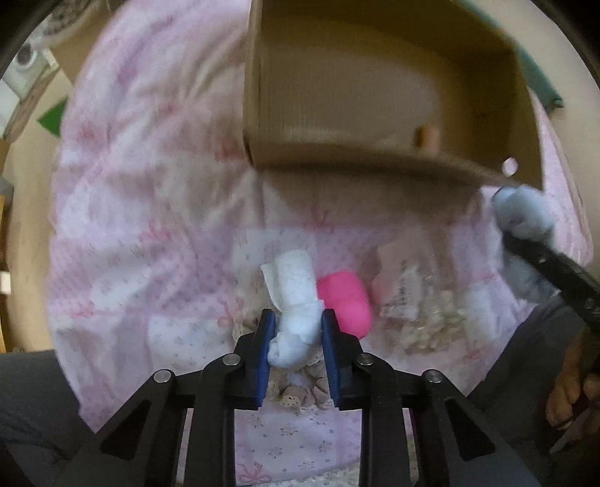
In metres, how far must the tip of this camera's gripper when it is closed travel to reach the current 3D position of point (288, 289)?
0.02

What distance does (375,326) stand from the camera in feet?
0.53

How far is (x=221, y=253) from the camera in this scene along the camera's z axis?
152 mm

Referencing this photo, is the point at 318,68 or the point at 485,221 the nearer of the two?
the point at 318,68

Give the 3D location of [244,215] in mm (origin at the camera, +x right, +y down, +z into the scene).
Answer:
(-37, -28, 157)

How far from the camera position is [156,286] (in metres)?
0.14

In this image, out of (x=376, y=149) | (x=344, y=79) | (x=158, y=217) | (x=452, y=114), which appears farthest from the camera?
(x=452, y=114)

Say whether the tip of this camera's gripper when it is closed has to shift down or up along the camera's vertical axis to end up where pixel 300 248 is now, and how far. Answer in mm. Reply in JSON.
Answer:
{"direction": "up", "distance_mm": 39}

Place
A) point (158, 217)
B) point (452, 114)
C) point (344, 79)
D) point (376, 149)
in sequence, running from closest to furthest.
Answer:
1. point (376, 149)
2. point (158, 217)
3. point (344, 79)
4. point (452, 114)

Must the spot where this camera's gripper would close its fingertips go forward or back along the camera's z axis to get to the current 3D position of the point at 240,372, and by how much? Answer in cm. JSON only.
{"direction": "back", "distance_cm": 5.6}

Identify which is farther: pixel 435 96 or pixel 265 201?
pixel 435 96

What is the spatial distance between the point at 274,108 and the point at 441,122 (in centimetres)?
18.6

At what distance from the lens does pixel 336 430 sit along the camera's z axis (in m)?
0.13

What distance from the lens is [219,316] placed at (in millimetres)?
147

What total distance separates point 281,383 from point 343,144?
137 millimetres

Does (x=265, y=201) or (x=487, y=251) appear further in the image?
(x=487, y=251)

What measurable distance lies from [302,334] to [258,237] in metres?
0.08

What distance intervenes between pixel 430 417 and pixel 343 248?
0.437ft

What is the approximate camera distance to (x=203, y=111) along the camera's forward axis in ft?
0.53

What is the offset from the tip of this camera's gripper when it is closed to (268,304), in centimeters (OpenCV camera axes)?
(-1.9, -0.1, 2.1)

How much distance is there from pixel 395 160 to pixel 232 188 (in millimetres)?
113

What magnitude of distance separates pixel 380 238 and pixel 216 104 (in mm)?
182

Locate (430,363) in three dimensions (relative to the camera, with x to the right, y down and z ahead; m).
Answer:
(0.108, 0.088, 0.151)

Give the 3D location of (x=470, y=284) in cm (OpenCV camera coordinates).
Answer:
(17.5, 3.0, 18.4)

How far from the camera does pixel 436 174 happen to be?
16.6 cm

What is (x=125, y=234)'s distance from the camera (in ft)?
0.46

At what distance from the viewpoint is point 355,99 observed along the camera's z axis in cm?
17.5
